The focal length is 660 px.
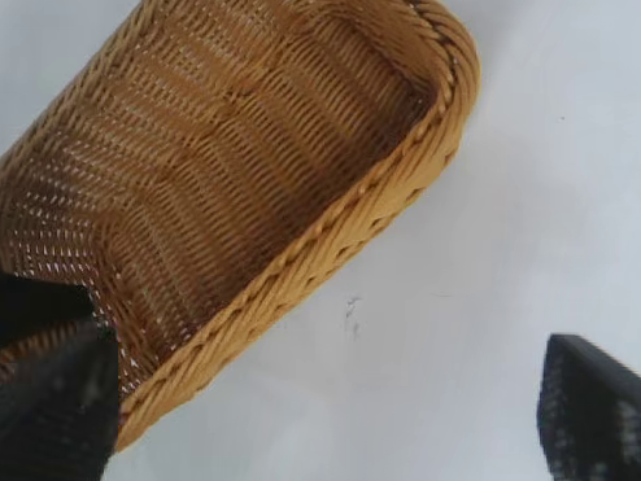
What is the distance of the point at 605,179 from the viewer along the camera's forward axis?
1.017 ft

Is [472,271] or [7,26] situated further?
[7,26]

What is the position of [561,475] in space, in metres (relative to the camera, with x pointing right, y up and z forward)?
(0.041, -0.039, 0.115)

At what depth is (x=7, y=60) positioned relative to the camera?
580mm

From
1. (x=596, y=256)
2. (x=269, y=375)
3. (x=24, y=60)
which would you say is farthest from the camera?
(x=24, y=60)

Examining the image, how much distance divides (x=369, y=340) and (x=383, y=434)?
0.157 feet

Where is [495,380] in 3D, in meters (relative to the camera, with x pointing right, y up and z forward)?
(0.083, -0.067, 0.322)

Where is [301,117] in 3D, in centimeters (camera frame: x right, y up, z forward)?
(-1.1, 7.5, 39.9)

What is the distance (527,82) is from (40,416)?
30.2cm

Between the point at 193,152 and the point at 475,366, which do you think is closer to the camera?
the point at 475,366

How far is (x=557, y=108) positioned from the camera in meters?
0.33

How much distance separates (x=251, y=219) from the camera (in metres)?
0.41

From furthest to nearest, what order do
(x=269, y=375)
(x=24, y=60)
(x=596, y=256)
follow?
1. (x=24, y=60)
2. (x=269, y=375)
3. (x=596, y=256)

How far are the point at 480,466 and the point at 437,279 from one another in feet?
0.30

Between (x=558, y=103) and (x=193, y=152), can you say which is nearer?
(x=558, y=103)

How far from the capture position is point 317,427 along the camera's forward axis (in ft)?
1.21

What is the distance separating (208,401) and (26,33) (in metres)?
0.37

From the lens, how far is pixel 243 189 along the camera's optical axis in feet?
1.36

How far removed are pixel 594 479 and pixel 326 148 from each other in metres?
0.30

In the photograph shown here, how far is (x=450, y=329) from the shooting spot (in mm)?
337

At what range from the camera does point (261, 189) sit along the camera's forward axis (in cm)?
40.8

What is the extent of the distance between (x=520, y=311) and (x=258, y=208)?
0.17 metres

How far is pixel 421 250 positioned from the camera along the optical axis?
0.35m
